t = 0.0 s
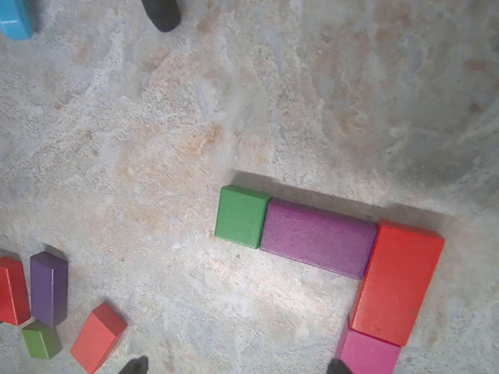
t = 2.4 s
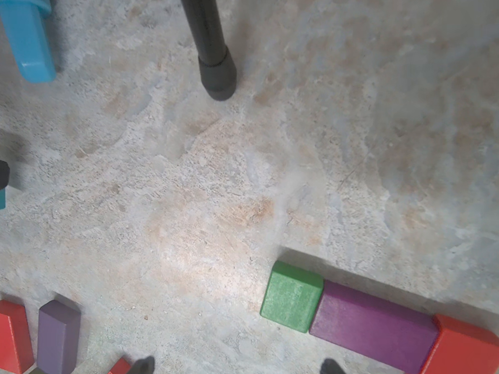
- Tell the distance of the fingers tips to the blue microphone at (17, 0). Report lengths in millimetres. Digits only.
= 212
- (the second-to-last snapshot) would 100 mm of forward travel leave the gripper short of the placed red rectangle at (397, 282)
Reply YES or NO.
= NO
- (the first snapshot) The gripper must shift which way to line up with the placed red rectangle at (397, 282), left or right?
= right
